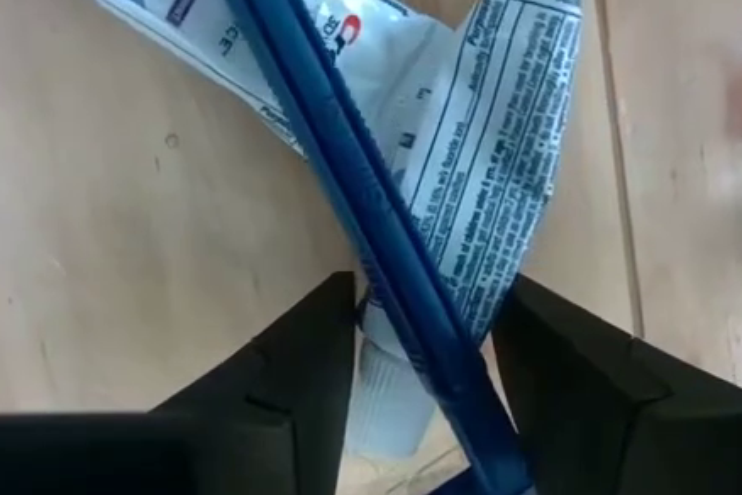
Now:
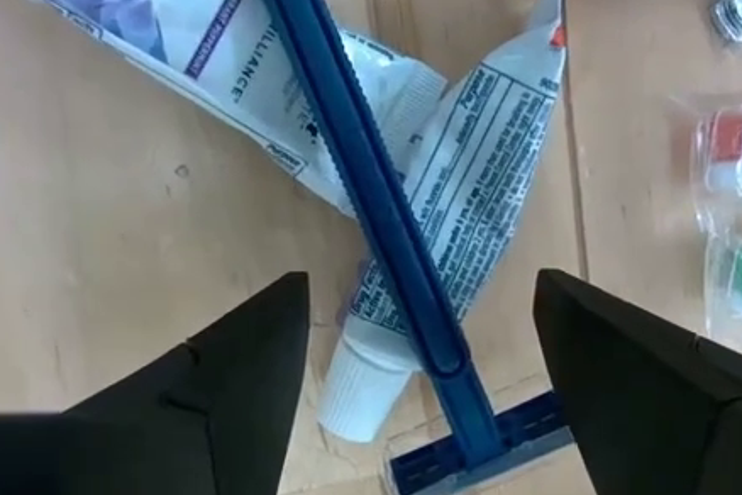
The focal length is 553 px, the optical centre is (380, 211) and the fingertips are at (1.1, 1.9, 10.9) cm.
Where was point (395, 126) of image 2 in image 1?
[407, 85]
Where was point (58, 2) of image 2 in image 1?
out of view
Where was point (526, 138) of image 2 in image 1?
[549, 68]
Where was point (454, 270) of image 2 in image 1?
[485, 240]
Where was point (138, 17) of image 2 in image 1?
out of view
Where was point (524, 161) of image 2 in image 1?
[551, 98]
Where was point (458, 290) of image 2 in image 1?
[492, 265]
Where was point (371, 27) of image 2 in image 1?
out of view
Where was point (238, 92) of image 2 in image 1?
[226, 43]
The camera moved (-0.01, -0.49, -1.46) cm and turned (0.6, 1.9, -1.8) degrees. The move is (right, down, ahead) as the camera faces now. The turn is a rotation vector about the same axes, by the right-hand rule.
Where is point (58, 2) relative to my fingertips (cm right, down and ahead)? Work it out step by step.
Same point in image 1: out of view, so can't triangulate
Estimated depth ≈ 9.4 cm
Right of the camera = (x − centre x) × depth ÷ focal length = (58 − 380) × 9.4 ÷ 553 = -5.5 cm
Down from the camera = (y − centre y) × depth ÷ focal length = (2 − 211) × 9.4 ÷ 553 = -3.6 cm
Offset = (right, down, depth) − fingertips = (-5.5, -3.6, 9.4) − (1.1, 1.9, 10.9) = (-6.6, -5.5, -1.5) cm
Between the fingers? no
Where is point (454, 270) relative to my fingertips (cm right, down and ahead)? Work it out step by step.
Same point in image 1: (485, 240)
Lens distortion: small
With the camera's turn undone = (485, 240) rotated by (-0.6, -1.9, 1.8) degrees = (465, 249)
Parallax in y = 249 − 270 = -21 px
Pixels from centre = 249 − 211 = 38 px
Depth = (focal length × move down − pixels from centre × move ahead) ÷ parallax = (553 × (-0.49) − 38 × (-1.46)) ÷ (-21) = (-270.97 − (-55.48)) ÷ (-21) = -215.49 ÷ (-21) = 10.3 cm
Right of the camera = (x − centre x) × depth ÷ focal length = (454 − 380) × 10.3 ÷ 553 = 1.4 cm
Down from the camera = (y − centre y) × depth ÷ focal length = (270 − 211) × 10.3 ÷ 553 = 1.1 cm
Offset = (right, down, depth) − fingertips = (1.4, 1.1, 10.3) − (1.1, 1.9, 10.9) = (0.3, -0.8, -0.6) cm
Between the fingers? yes
